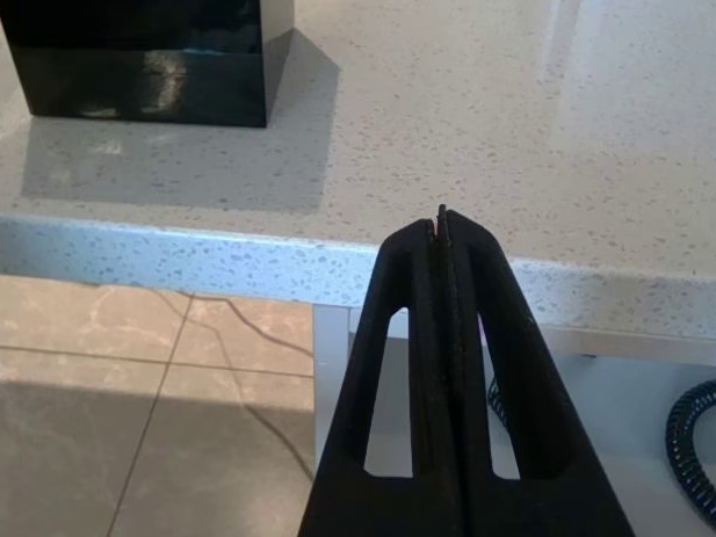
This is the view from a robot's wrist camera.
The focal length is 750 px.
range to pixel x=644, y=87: 40.2 cm
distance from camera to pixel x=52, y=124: 37.9 cm
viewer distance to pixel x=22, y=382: 119.3 cm
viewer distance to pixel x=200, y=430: 112.5 cm
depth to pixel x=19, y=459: 110.1 cm
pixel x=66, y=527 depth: 103.0 cm
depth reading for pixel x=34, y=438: 112.5 cm
